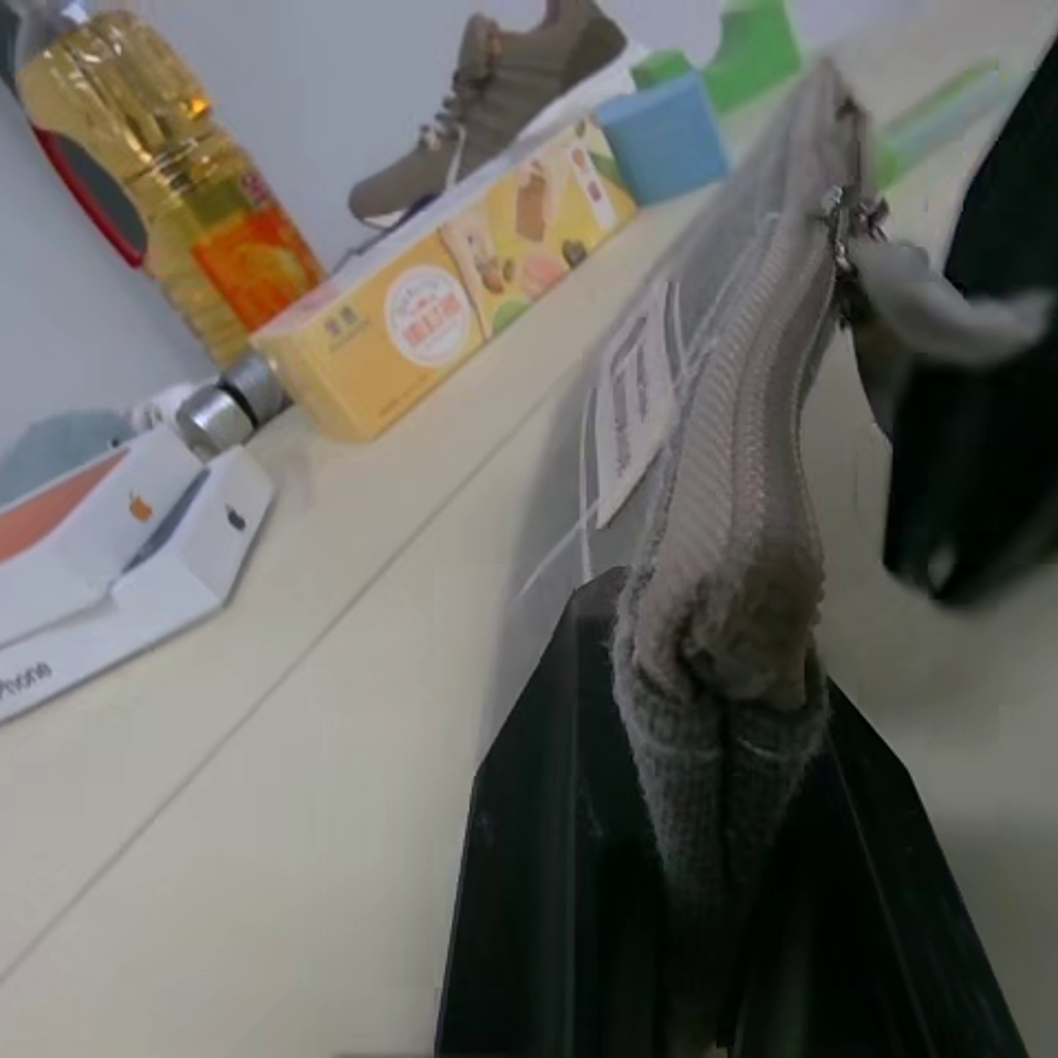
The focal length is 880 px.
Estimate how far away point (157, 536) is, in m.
0.347
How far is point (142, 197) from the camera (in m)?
0.532
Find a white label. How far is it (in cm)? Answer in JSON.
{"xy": [426, 307], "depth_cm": 42.0}
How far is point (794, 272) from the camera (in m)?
0.083
